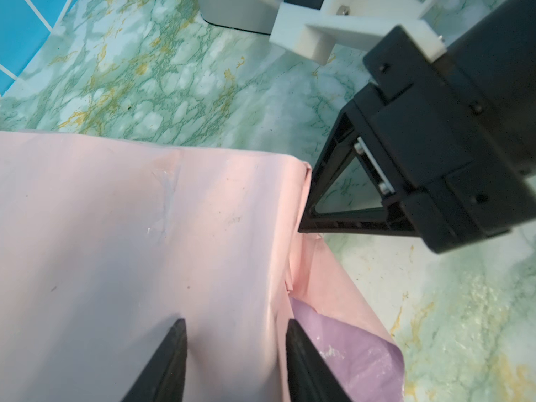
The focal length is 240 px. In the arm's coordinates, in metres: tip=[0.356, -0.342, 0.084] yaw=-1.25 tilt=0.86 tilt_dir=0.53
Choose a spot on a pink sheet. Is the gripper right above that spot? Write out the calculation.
Pink sheet: pixel (100, 238)
Where the gripper would land: (233, 332)
Offset right in the picture: about -0.063 m
Offset up in the picture: about 0.037 m
Picture right, in the arm's axes = (cos(yaw), sin(yaw)) = (cos(-1.25), sin(-1.25)) = (0.315, -0.949)
Picture up, in the arm's axes = (-sin(yaw), cos(yaw)) = (0.949, 0.315)
Move = offset right * picture right + offset up * picture up = -0.063 * (0.315, -0.949) + 0.037 * (0.949, 0.315) = (0.015, 0.071) m
Goal = tip + move = (0.356, -0.342) + (0.015, 0.071) = (0.371, -0.271) m
Distance to move = sqrt(0.015^2 + 0.071^2) = 0.073 m
Lined up (within 0.02 m)? 0.073 >= 0.02, so no
